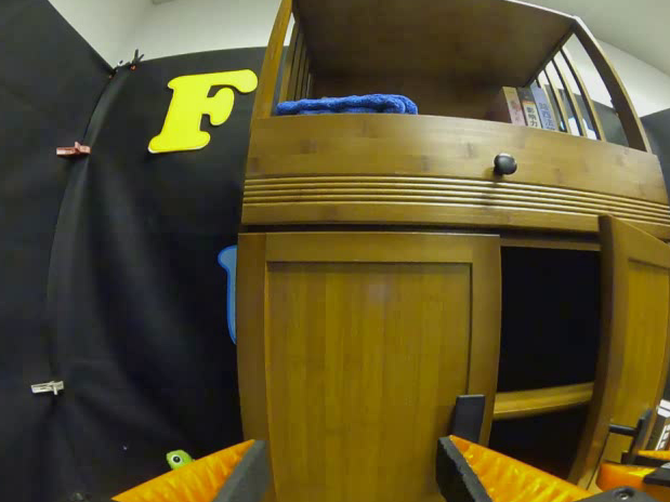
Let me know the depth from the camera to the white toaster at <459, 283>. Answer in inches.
Not in the image.
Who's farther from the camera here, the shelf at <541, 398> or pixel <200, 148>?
pixel <200, 148>
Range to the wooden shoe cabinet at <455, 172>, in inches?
14
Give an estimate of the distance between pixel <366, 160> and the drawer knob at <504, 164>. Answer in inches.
6
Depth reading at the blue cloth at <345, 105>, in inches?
17
